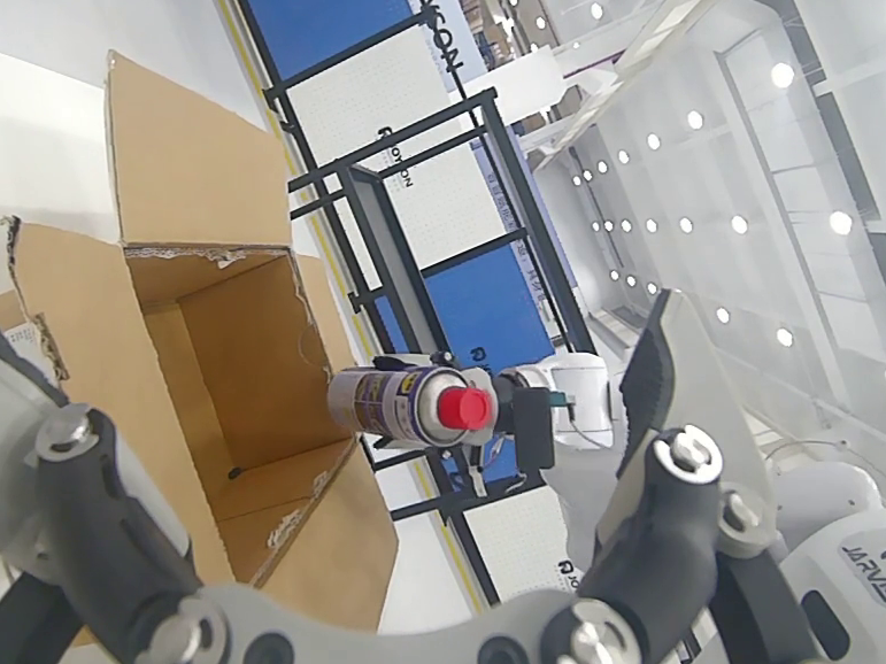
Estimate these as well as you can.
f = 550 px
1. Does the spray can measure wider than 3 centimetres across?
Yes.
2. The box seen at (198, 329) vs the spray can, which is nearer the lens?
The spray can.
